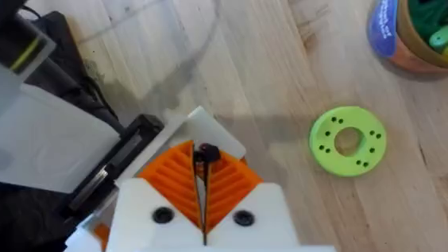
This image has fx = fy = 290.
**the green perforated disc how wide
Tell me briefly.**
3.4 in, roughly.

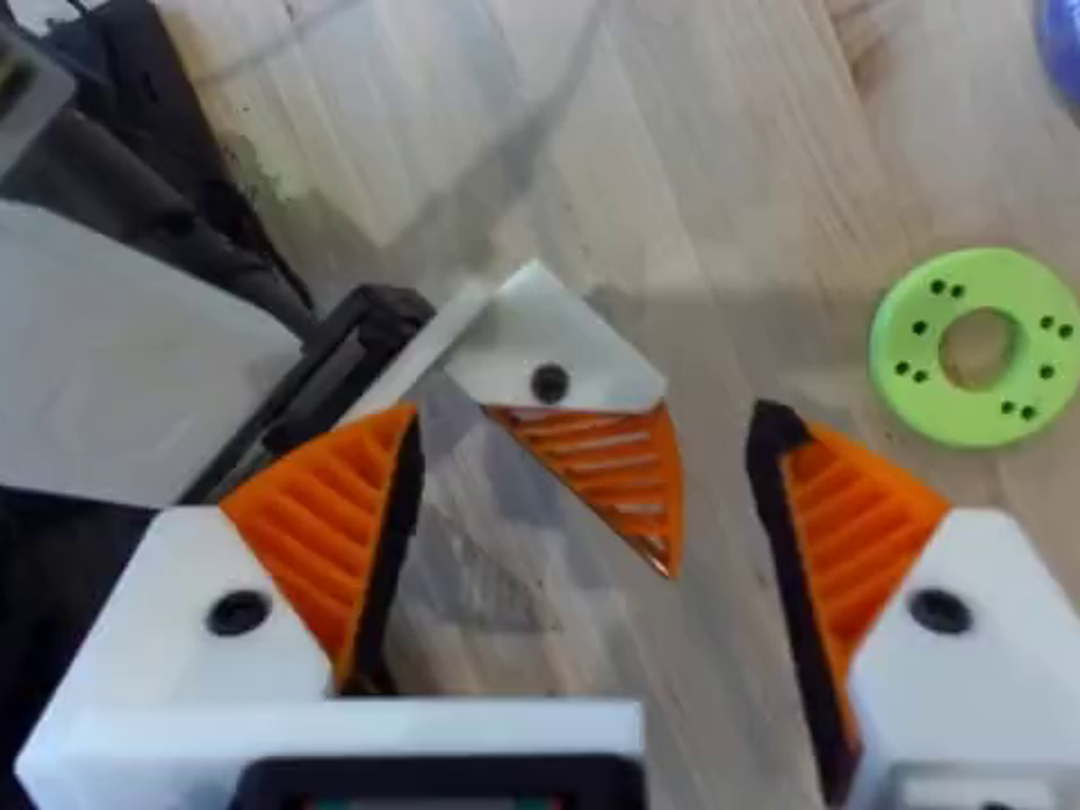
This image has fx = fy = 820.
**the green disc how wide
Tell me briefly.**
3.4 in, roughly.

